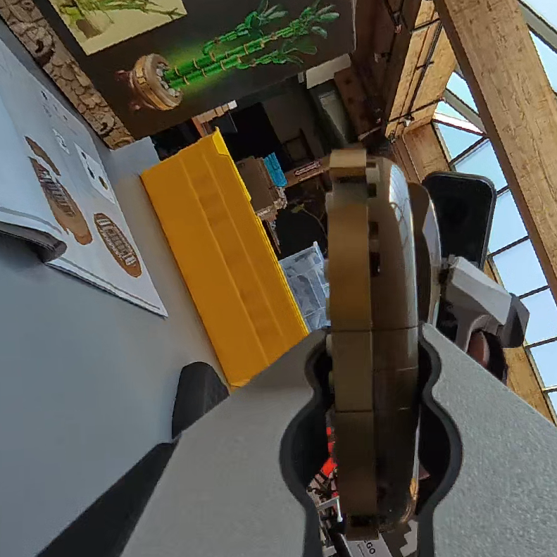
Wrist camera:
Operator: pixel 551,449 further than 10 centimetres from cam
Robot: No
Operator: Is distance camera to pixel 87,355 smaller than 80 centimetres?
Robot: Yes
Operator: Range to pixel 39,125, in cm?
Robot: 43.0 centimetres
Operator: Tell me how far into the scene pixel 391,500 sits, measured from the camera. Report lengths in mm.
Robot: 122 millimetres
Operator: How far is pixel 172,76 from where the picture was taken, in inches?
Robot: 22.2 inches
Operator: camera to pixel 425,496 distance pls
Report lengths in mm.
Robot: 172 millimetres
